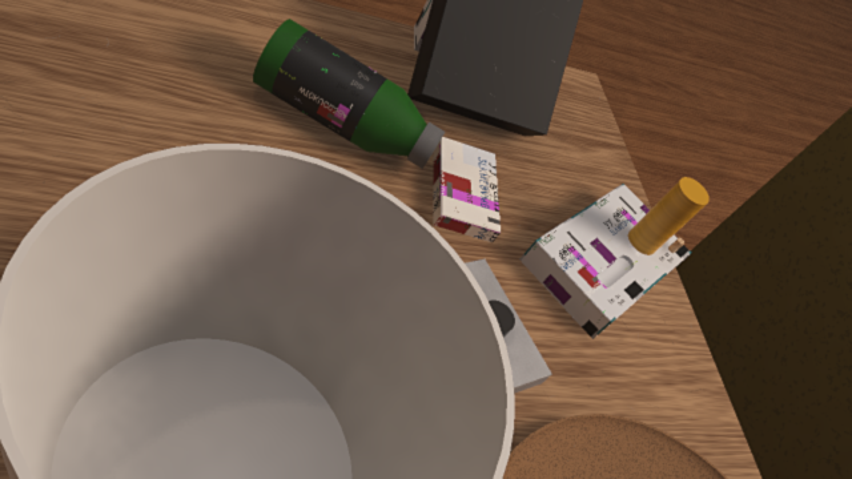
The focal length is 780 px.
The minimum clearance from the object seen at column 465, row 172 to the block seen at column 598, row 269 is 0.022 meters.
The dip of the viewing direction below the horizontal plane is 45°.
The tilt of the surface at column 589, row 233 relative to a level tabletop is 0°.
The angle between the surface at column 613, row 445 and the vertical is 71°.
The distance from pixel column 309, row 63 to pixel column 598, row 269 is 0.239 meters.
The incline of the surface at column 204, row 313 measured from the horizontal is 77°.
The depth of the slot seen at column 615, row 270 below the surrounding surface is 0.004 meters.
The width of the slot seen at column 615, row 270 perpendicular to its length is 0.012 meters.
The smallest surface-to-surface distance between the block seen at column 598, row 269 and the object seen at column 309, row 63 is 0.091 meters.
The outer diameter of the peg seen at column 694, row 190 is 0.024 meters.
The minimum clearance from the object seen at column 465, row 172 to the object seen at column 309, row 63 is 0.007 meters.
